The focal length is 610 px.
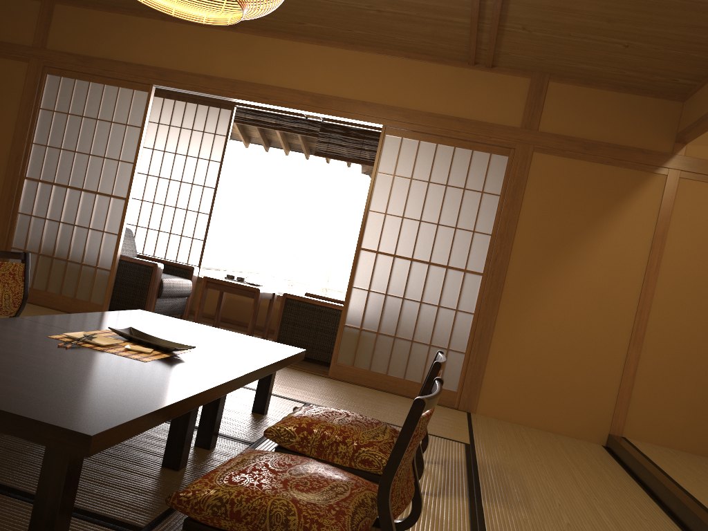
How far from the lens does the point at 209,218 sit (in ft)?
21.6

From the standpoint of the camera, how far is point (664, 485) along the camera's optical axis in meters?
3.15

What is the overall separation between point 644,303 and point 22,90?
514 cm

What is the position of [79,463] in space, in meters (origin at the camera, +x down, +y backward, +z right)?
(0.47, -1.54, -0.69)

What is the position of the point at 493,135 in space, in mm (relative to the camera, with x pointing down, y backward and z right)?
(-1033, -4443, 1010)

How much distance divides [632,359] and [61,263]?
675 cm

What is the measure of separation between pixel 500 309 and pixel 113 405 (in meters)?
3.29

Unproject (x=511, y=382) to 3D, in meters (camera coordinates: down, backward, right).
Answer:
(0.75, -4.40, 1.13)

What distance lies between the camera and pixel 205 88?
15.8ft

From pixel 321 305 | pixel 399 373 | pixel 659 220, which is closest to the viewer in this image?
pixel 659 220

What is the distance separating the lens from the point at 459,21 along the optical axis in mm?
3855

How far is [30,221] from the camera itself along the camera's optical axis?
5.08 meters

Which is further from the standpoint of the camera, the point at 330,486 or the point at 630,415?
the point at 630,415

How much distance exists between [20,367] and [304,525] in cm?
94

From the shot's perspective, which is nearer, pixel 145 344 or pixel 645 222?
pixel 145 344

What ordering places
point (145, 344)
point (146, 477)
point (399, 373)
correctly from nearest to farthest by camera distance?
point (146, 477), point (145, 344), point (399, 373)

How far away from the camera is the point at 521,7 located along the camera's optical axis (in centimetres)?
349

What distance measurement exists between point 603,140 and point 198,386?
3514 mm

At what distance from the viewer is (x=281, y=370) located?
4.50 m

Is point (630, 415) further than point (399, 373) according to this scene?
No

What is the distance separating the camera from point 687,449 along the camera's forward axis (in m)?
4.20

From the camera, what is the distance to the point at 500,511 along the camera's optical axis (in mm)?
2506

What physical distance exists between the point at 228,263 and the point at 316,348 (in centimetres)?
832
